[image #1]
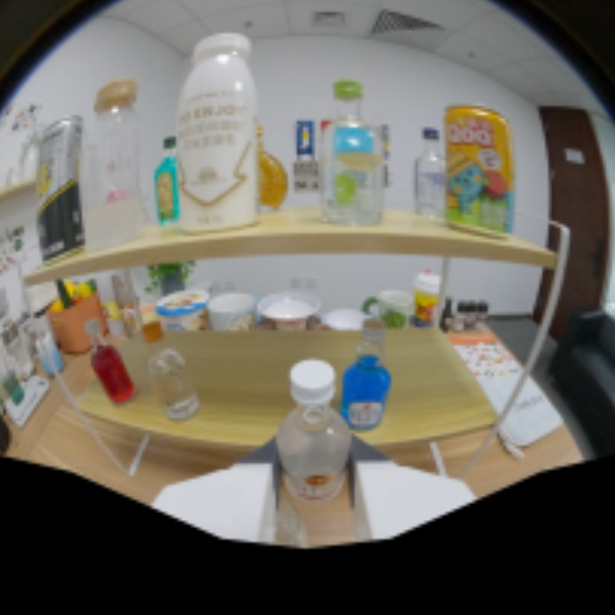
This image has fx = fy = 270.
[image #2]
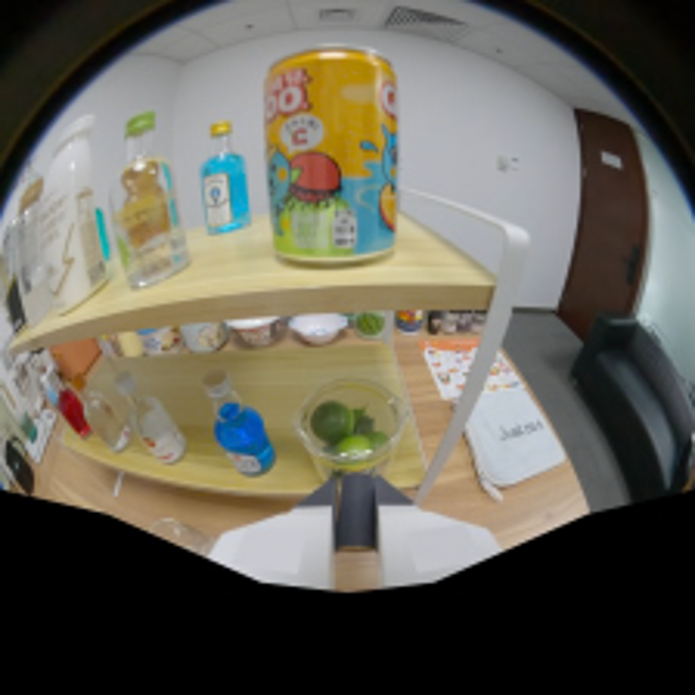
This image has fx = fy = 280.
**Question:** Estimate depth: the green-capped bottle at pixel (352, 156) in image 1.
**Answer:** Around 12.8 centimetres.

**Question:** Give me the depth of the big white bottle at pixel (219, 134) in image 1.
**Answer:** Around 11.8 centimetres.

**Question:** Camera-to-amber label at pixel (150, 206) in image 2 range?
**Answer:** Around 8.4 centimetres.

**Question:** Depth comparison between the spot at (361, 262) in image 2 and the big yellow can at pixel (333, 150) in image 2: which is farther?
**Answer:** The spot at (361, 262) in image 2.

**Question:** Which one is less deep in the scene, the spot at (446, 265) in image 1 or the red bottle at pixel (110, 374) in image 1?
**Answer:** The red bottle at pixel (110, 374) in image 1.

